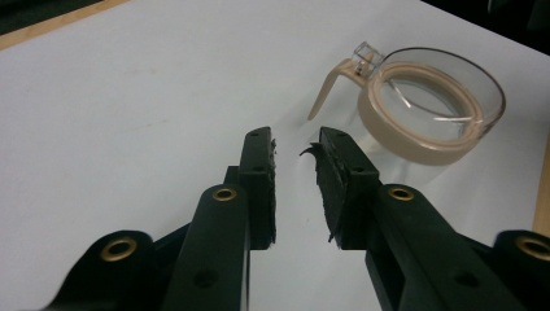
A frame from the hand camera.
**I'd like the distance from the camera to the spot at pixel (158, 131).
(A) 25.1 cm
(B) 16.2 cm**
A

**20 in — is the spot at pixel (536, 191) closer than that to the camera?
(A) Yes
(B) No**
A

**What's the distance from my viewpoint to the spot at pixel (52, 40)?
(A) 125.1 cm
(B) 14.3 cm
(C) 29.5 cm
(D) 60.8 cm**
C

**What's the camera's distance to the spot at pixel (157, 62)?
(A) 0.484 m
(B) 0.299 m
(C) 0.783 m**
B

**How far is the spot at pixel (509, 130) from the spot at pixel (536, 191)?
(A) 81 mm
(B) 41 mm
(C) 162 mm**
A

